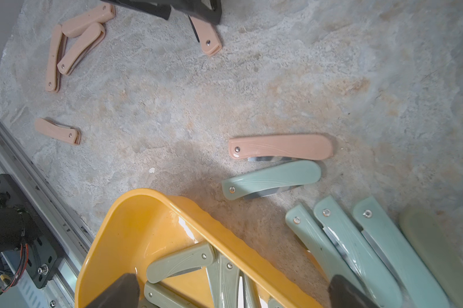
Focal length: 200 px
To separate the single olive-green knife at (457, 273) from the pale teal knife at (272, 179) by inserting the gripper between them, on which side of the single olive-green knife at (457, 273) does it enter in the image, left or right? -> left
After a 180-degree roll of the camera about its lens axis, is the pale teal knife at (272, 179) pictured to the left or right of the lone knife at (57, 131)? -> left
If the single olive-green knife at (457, 273) gets towed away from the middle of the image, which side goes first, left or right? -> right
Trimming the image from the bottom edge upward, which of the single olive-green knife at (457, 273) or the lone knife at (57, 131) stays visible longer? -> the lone knife
